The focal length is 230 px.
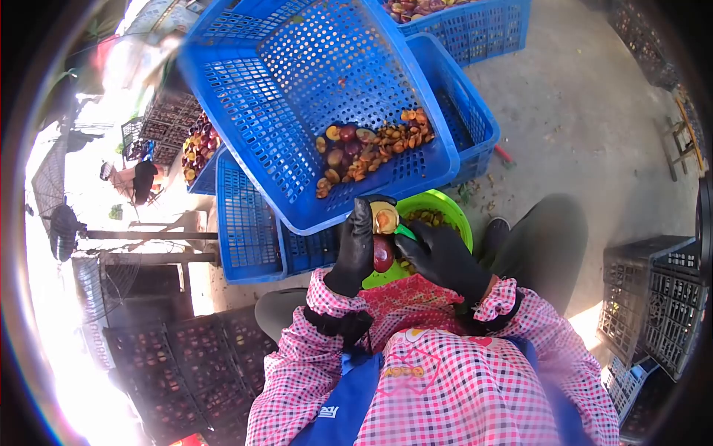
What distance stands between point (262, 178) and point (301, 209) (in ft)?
0.40

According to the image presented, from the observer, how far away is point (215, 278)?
47.78 inches

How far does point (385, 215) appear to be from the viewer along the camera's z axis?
32.5cm

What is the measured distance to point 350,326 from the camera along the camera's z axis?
35.4 centimetres

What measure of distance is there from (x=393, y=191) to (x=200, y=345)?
3.120 ft

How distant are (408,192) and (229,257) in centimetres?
73.4

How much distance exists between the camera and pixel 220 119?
0.35 meters

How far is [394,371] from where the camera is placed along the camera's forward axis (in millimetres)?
196

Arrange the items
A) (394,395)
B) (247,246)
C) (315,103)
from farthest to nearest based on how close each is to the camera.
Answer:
(247,246)
(315,103)
(394,395)

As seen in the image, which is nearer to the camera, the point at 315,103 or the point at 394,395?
the point at 394,395

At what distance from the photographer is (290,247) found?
24.65 inches

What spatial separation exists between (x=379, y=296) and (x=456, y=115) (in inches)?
24.43

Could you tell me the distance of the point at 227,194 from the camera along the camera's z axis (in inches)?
31.74

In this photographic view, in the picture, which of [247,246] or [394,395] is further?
[247,246]

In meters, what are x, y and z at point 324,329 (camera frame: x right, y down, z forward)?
(-0.069, 0.161, 0.337)

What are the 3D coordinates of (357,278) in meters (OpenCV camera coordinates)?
(-0.015, 0.074, 0.341)

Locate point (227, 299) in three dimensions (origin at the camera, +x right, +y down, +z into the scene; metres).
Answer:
(-0.855, 0.430, 1.165)

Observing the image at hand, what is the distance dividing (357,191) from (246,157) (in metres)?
0.25

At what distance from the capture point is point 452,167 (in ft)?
1.11

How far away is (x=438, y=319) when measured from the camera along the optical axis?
35.5cm

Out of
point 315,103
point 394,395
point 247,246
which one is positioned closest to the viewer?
point 394,395

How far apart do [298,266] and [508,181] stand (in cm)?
70.6
